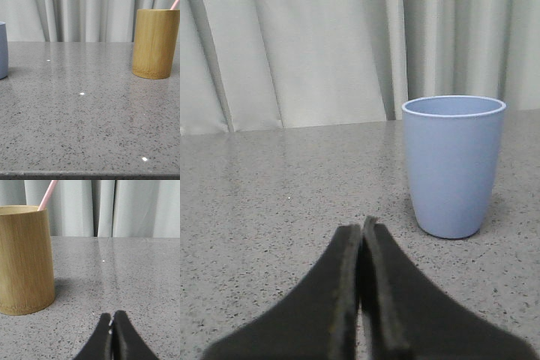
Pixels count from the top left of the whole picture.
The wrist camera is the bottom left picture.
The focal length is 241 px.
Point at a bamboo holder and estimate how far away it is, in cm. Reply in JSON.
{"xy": [18, 259], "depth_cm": 28.2}
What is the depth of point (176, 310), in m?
0.317
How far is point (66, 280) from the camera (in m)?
0.409
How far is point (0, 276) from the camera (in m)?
0.289
